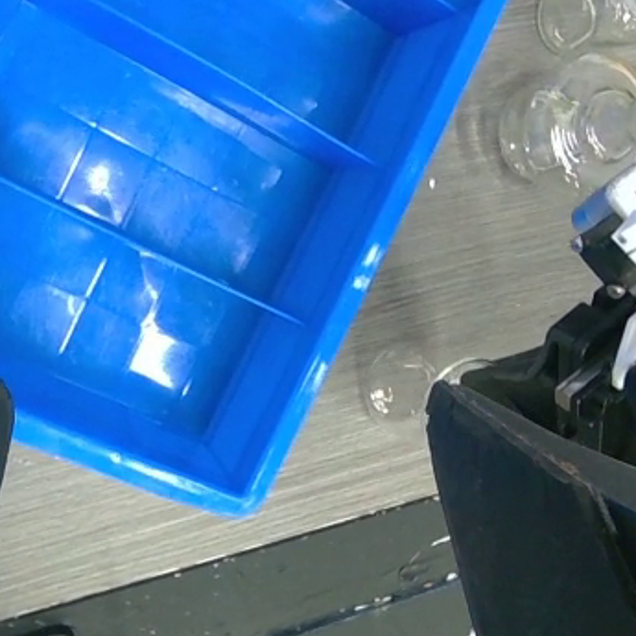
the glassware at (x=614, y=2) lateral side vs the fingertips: Right
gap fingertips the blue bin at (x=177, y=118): 25 cm
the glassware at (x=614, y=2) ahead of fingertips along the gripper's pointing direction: 28 cm
